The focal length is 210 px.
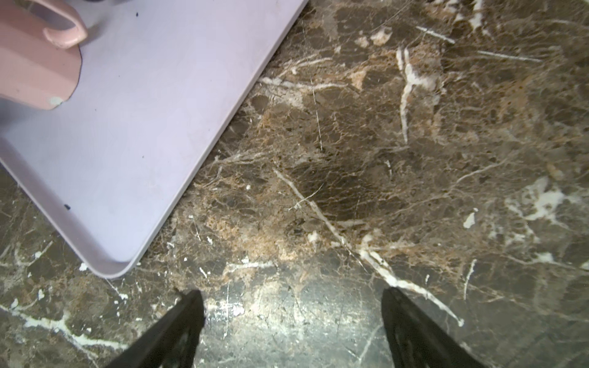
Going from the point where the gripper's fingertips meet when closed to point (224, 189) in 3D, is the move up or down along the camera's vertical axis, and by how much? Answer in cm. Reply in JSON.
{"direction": "up", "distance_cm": 4.4}

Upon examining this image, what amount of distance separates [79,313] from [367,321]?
0.28m

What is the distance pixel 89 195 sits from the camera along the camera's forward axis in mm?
209

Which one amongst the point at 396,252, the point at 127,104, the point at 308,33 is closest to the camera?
the point at 396,252

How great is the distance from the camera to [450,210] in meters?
0.15

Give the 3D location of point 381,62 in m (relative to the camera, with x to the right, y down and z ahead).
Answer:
(0.069, -0.090, 0.164)

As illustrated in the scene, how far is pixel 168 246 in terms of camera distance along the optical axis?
190 millimetres

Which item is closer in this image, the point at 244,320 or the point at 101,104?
the point at 244,320

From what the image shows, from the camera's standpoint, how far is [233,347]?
174 millimetres

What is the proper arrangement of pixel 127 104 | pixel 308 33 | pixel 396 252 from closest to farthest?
pixel 396 252, pixel 308 33, pixel 127 104

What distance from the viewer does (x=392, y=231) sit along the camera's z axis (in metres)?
0.16

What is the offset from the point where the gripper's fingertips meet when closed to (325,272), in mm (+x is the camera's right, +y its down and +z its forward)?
(26, 17, 69)

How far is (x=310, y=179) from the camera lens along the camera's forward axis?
0.17 meters

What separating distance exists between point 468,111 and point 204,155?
21.4 centimetres

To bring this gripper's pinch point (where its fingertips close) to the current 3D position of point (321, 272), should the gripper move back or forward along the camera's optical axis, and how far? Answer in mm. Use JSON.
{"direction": "forward", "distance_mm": 70}

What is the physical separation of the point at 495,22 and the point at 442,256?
0.541 feet

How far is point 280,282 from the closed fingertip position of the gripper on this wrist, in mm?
81

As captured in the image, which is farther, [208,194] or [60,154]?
[60,154]

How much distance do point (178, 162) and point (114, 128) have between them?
83 mm

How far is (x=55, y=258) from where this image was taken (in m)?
0.21

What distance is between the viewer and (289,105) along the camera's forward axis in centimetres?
17.6

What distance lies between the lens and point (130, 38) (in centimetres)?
21.0

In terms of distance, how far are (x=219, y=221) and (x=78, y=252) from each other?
152 millimetres

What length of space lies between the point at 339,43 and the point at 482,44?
10.4 cm

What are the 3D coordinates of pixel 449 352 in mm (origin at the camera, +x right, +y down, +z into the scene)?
(44, 46, 59)

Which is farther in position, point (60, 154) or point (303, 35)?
point (60, 154)

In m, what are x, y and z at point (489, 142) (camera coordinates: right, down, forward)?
(0.139, -0.027, 0.147)
